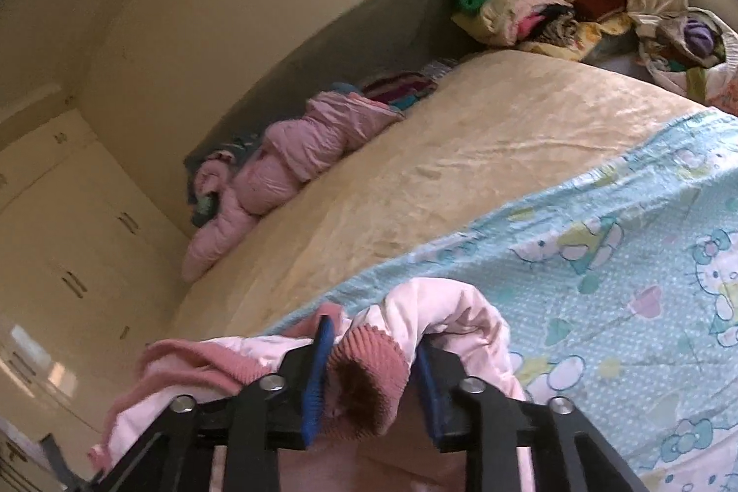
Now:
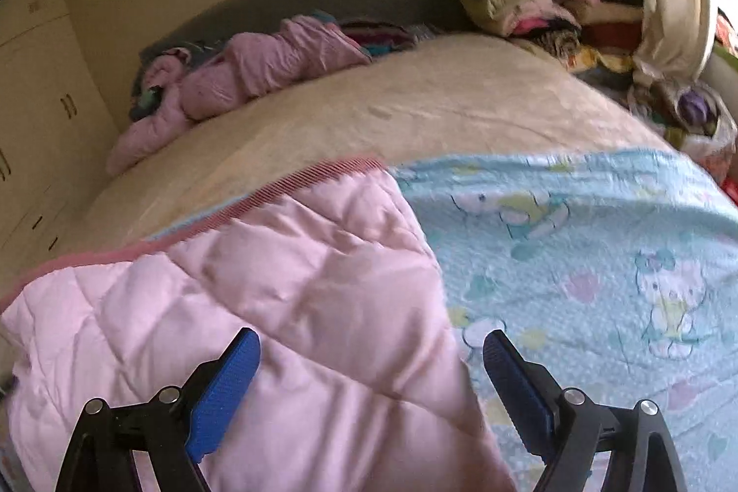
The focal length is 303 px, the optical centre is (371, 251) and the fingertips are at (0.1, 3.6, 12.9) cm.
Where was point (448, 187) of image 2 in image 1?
[510, 238]
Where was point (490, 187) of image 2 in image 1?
[547, 227]
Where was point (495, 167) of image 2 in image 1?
[546, 202]
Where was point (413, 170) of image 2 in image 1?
[475, 230]
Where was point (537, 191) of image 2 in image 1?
[589, 218]
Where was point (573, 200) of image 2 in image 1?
[623, 217]
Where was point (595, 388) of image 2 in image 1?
[671, 399]
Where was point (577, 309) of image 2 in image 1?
[646, 326]
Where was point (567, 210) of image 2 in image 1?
[620, 229]
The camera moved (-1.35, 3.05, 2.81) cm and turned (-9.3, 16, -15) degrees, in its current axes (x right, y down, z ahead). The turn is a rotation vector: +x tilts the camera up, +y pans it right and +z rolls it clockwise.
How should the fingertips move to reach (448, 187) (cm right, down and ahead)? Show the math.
Match in image 1: (510, 238)
Lens distortion: too large to triangulate
Depth ≈ 29.8 cm
Right of the camera ≈ 7.8 cm
Down from the camera ≈ -6.5 cm
From the fingertips = (right, down, depth) - fingertips = (7.8, -6.5, 29.8) - (0.1, 3.6, 12.9) = (7.7, -10.1, 16.9) cm
Would closing now pinch that exact spot? no
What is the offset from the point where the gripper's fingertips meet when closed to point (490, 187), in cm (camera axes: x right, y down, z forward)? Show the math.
Match in image 1: (547, 227)
Lens distortion: too large to triangulate
Depth ≈ 28.1 cm
Right of the camera ≈ 11.8 cm
Down from the camera ≈ -6.4 cm
From the fingertips = (right, down, depth) - fingertips = (11.8, -6.4, 28.1) - (0.1, 3.6, 12.9) = (11.7, -10.0, 15.2) cm
Would closing now pinch that exact spot? no
